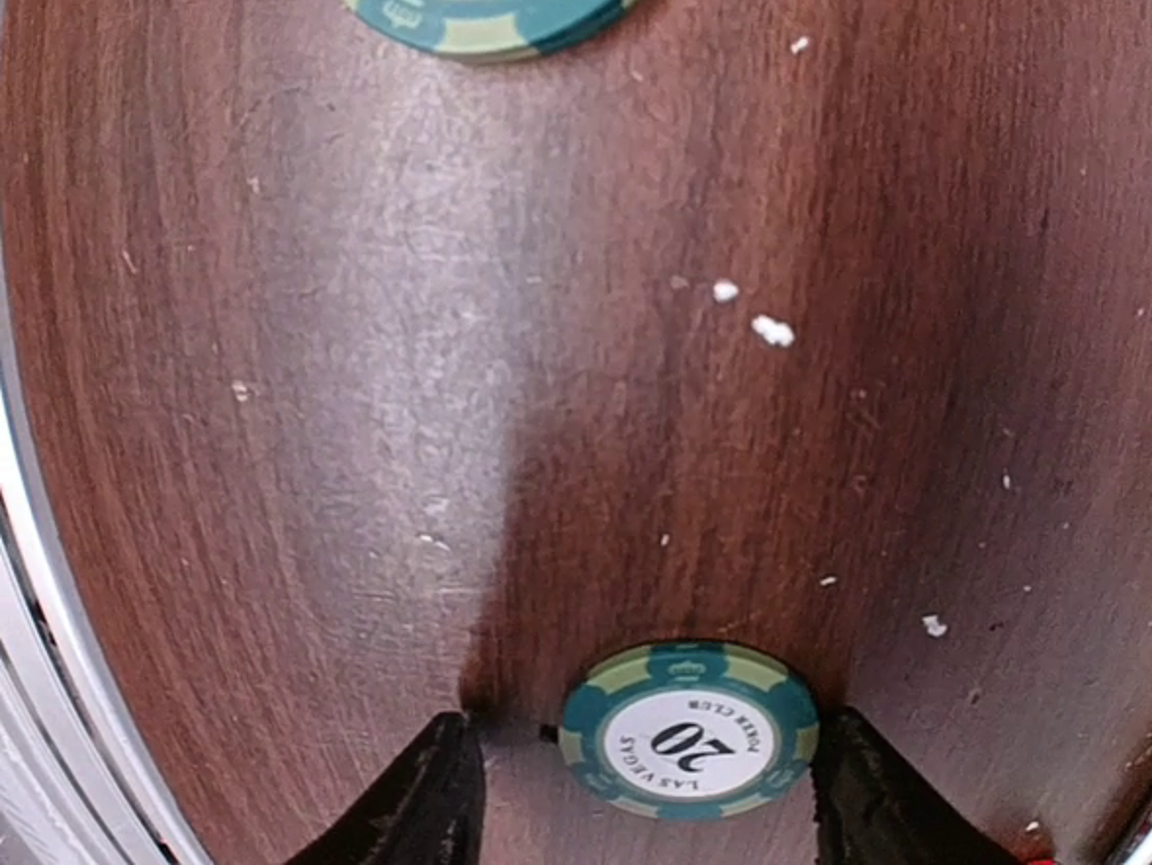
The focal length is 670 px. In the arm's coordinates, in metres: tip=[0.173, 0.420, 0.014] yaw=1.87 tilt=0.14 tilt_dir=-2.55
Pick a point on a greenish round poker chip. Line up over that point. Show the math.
Greenish round poker chip: at (675, 728)
Going straight down, the gripper lands at: (646, 746)
Offset right in the image ≈ 0.004 m
Offset up in the image ≈ 0.006 m
Image right, in the arm's axes = (cos(yaw), sin(yaw)) = (cos(1.87), sin(1.87)) = (-0.295, 0.956)
Image up, in the arm's axes = (-sin(yaw), cos(yaw)) = (-0.956, -0.295)
Move = offset right × image right + offset up × image up = 0.004 × (-0.295, 0.956) + 0.006 × (-0.956, -0.295) = (-0.007, 0.002) m
New position = tip + move = (0.173, 0.420) + (-0.007, 0.002) = (0.166, 0.422) m
Distance to move = √((-0.007)² + 0.002²) = 0.007 m
Already lined up (within 0.02 m)? 0.007 < 0.02, so yes
